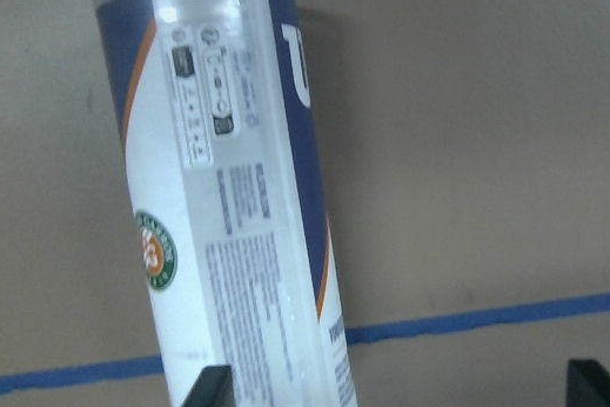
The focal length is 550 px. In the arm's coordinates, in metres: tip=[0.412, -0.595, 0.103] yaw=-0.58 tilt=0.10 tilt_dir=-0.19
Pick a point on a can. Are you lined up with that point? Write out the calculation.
Can: pixel (201, 34)
Going straight down, the gripper lands at: (363, 282)
Offset right in the image ≈ -0.058 m
Offset up in the image ≈ 0.104 m
Image right, in the arm's axes = (cos(yaw), sin(yaw)) = (cos(-0.58), sin(-0.58)) = (0.836, -0.548)
Image up, in the arm's axes = (-sin(yaw), cos(yaw)) = (0.548, 0.836)
Move = offset right × image right + offset up × image up = -0.058 × (0.836, -0.548) + 0.104 × (0.548, 0.836) = (0.009, 0.119) m
Goal = tip + move = (0.412, -0.595) + (0.009, 0.119) = (0.421, -0.476) m
Length of the move = √(0.009² + 0.119²) = 0.119 m
Lined up (within 0.02 m)? 0.119 ≥ 0.02, so no
